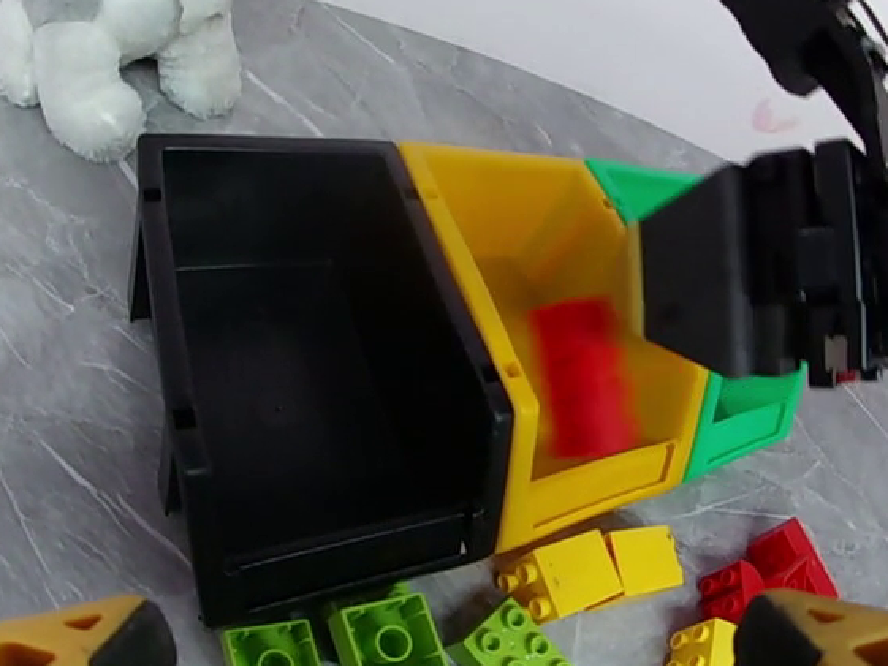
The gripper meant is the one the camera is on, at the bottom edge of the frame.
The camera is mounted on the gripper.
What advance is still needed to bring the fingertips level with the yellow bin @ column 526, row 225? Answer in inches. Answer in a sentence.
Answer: The axial distance from the jaws to the yellow bin @ column 526, row 225 is 11.9in.
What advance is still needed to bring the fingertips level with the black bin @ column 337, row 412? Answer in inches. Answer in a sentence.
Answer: The axial distance from the jaws to the black bin @ column 337, row 412 is 7.2in.
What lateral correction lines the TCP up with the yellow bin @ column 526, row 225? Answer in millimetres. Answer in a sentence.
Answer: The side offset from the fingertips to the yellow bin @ column 526, row 225 works out to 39mm right.
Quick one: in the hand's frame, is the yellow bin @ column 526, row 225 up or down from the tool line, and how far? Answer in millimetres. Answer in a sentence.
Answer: The up/down offset of the yellow bin @ column 526, row 225 from the tool axis, in the gripper's own frame, is 47mm down.
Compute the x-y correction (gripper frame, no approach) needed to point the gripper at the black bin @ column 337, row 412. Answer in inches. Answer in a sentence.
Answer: To line the gripper up with the black bin @ column 337, row 412 in its own frame, it should move 2.1in left and 3.6in down.
